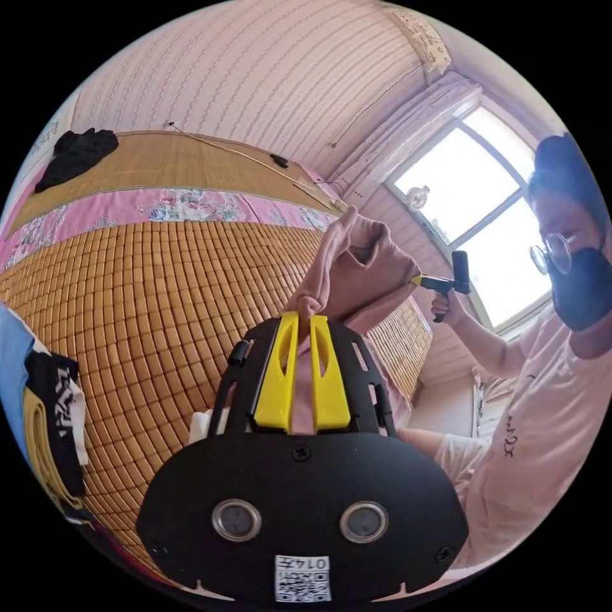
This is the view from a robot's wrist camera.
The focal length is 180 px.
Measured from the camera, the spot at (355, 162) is 152.8 cm away.
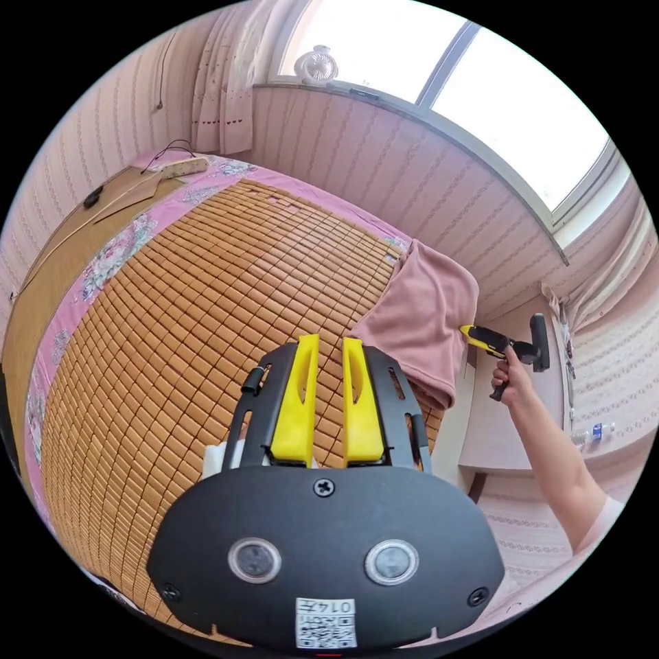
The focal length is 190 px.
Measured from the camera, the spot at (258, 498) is 4.1 cm away.
